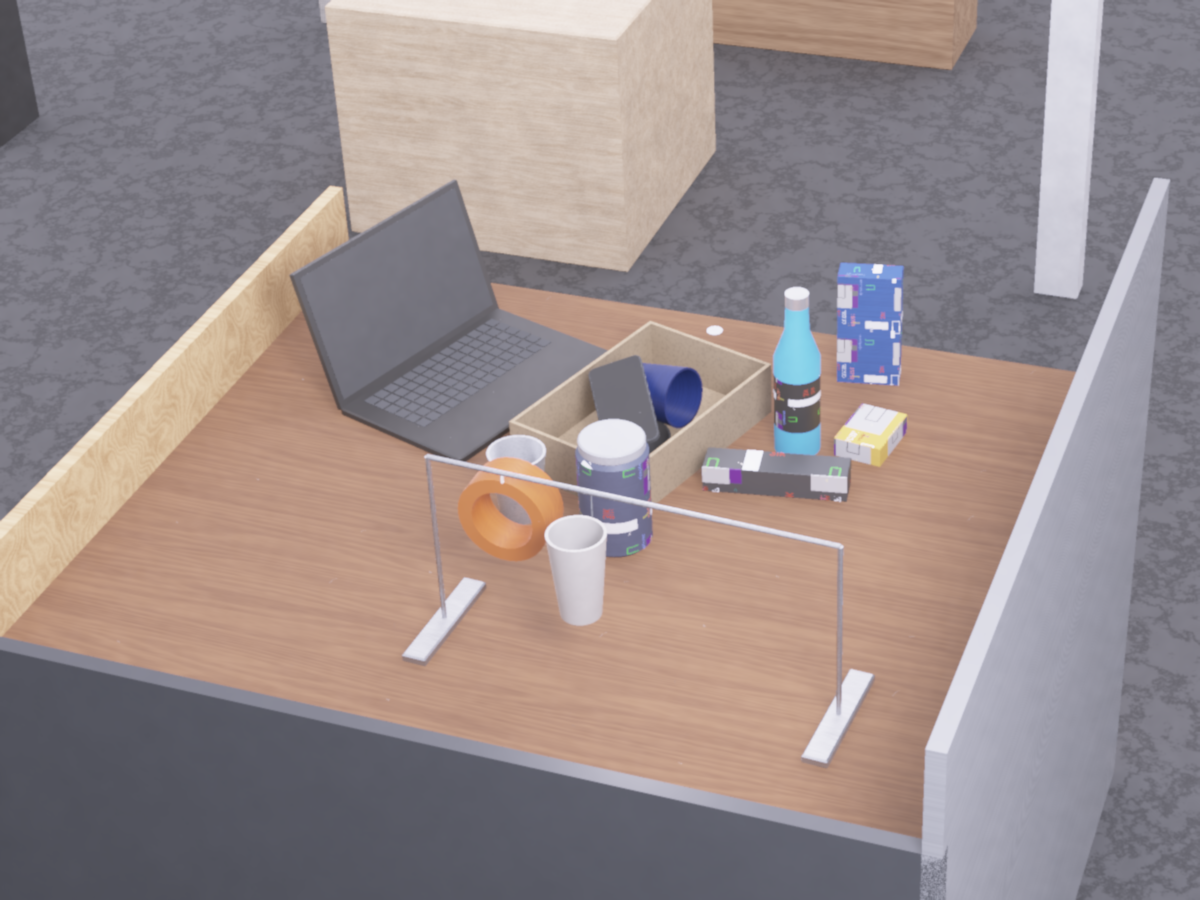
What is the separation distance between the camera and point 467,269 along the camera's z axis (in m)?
3.381

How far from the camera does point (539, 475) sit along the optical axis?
2.705 meters

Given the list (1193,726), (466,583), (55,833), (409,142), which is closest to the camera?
(55,833)

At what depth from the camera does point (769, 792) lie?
2572 millimetres

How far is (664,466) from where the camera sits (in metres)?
3.016

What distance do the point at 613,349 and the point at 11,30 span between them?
2.820m

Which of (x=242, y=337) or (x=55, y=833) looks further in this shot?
(x=242, y=337)

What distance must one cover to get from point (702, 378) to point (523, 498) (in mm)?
619

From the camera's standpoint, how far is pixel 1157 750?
3.639 metres

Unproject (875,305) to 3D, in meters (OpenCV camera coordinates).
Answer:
(0.365, -0.191, 3.165)

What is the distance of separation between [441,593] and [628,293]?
6.949ft

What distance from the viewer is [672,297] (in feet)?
15.870

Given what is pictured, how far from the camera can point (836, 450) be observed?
3092mm

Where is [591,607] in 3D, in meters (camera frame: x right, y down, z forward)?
(-0.009, 0.175, 2.658)

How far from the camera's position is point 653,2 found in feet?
15.762

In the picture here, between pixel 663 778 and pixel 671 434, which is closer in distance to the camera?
pixel 663 778

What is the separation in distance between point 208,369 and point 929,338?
72.60 inches

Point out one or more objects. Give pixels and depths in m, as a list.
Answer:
- bottle (797,381): 3.028 m
